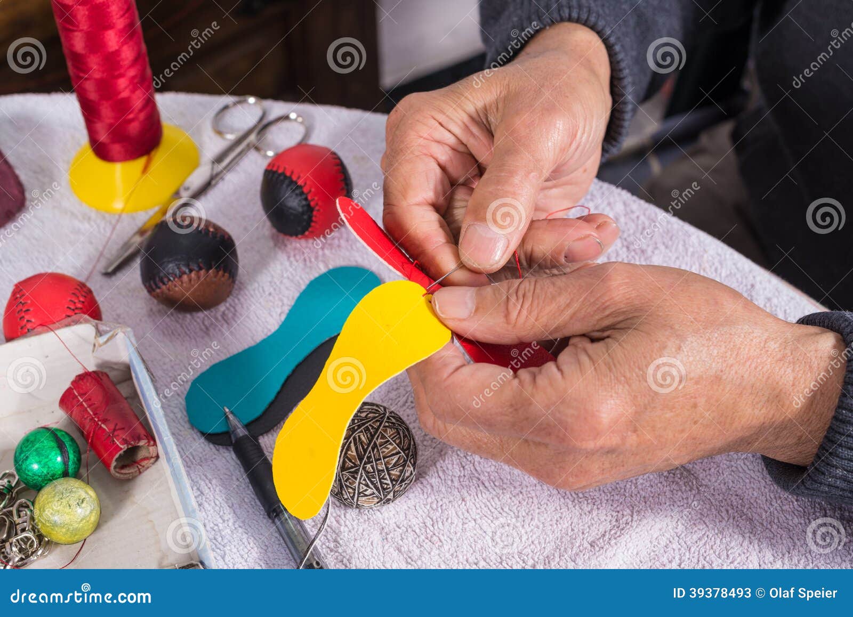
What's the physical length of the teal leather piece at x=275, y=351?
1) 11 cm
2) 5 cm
1
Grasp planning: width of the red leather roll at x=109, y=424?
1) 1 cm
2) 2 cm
2
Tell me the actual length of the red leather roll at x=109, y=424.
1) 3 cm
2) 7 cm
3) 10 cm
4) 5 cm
4
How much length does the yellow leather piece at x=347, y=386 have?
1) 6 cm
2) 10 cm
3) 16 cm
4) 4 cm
2
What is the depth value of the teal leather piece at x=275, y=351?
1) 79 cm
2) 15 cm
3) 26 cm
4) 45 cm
4
